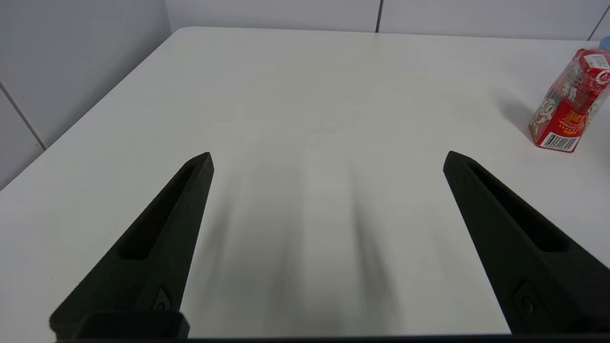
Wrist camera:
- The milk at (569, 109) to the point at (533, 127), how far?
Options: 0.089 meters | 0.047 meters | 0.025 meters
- 0.047 meters
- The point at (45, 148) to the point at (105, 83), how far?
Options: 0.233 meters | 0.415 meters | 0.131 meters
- 0.131 meters
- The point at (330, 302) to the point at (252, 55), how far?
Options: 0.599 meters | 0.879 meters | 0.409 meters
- 0.409 meters
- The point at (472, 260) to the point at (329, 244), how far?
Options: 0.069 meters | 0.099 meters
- 0.099 meters
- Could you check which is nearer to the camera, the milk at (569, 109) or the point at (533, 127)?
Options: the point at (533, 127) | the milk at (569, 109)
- the milk at (569, 109)
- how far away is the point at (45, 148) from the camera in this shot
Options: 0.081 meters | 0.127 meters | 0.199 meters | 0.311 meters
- 0.311 meters
